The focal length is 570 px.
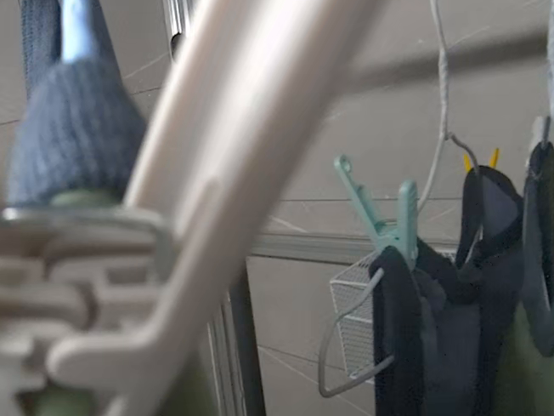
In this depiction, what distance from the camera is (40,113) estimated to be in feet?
0.240

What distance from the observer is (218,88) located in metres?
0.058

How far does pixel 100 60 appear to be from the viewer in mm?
79

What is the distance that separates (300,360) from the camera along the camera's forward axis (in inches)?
40.60

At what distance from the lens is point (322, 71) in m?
0.056

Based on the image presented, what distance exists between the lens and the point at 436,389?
1.357ft

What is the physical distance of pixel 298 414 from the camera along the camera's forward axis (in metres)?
1.058

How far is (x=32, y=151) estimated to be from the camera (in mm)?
71

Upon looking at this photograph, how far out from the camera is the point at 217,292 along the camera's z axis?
2.44 inches
